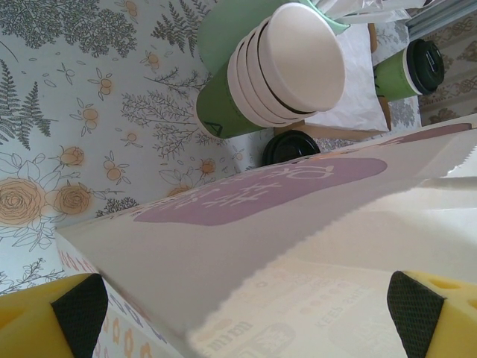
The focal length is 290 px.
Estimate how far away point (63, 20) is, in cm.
27.5
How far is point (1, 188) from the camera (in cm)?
23.5
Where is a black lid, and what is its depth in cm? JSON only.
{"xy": [292, 145], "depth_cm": 39.2}
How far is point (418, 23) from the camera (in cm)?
72.1
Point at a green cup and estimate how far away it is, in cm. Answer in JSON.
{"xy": [413, 72], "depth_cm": 44.2}
